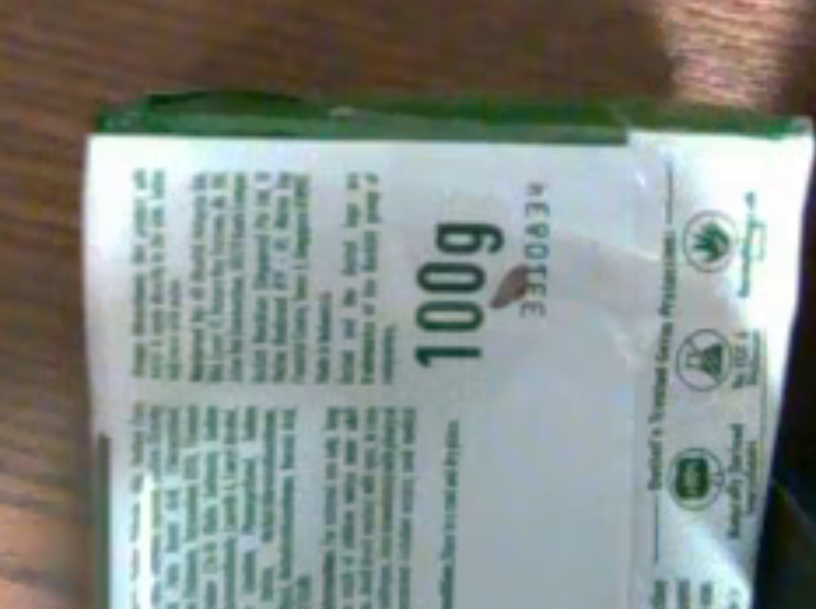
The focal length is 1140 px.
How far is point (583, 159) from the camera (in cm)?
8.4
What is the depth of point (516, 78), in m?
0.111
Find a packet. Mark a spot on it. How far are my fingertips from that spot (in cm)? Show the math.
Where the fingertips would meet: pixel (249, 561), depth ~ 9.5 cm
Packet: pixel (439, 299), depth ~ 8.3 cm
Forward = object depth - fingertip depth = 8.3 - 9.5 = -1.2 cm
Right of the fingertips ~ 1.4 cm
Down from the fingertips ~ -2.4 cm
Straight-line distance = sqrt(forward**2 + right**2 + down**2) = sqrt((-1.2)**2 + 1.4**2 + (-2.4)**2) = 3.0 cm
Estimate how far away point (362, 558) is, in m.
0.083
